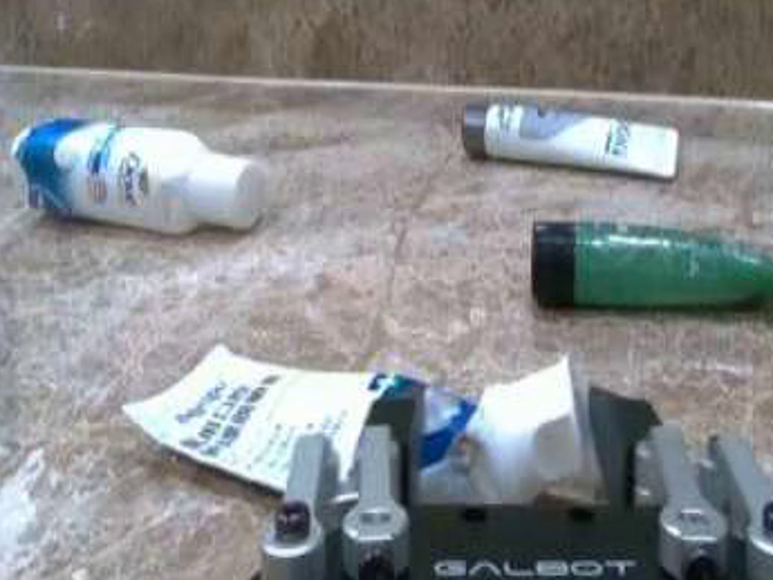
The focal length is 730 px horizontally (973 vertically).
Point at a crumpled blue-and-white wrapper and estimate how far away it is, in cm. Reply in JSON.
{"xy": [269, 415], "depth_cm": 25.6}
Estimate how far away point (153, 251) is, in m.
0.364
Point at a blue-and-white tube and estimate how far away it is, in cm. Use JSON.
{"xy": [128, 180], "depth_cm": 36.6}
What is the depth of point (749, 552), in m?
0.131
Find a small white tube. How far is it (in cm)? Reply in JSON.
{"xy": [570, 139], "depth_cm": 38.2}
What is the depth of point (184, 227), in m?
0.372
